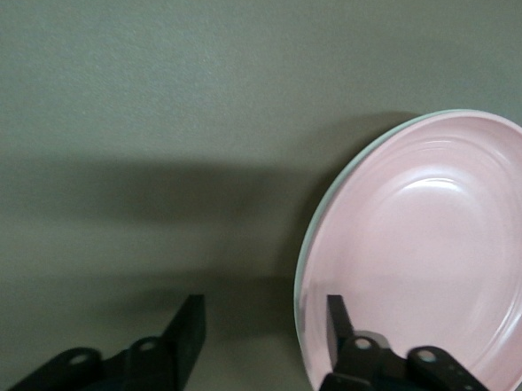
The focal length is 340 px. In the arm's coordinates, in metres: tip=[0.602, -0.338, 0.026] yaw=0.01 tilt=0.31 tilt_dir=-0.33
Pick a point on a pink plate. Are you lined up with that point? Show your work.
Pink plate: at (438, 235)
Spot straight below the gripper: (251, 282)
Gap right in the picture ≈ 0.120 m
Gap up in the picture ≈ 0.016 m
Picture right, in the arm's axes = (cos(yaw), sin(yaw)) = (cos(0.01), sin(0.01)) = (1.000, 0.010)
Picture up, in the arm's axes = (-sin(yaw), cos(yaw)) = (-0.010, 1.000)
Move = gap right × picture right + gap up × picture up = 0.120 × (1.000, 0.010) + 0.016 × (-0.010, 1.000) = (0.120, 0.017) m
Target = tip + move = (0.602, -0.338) + (0.120, 0.017) = (0.722, -0.321) m
Length of the move = √(0.120² + 0.017²) = 0.121 m
Lined up (within 0.02 m)? 0.121 ≥ 0.02, so no
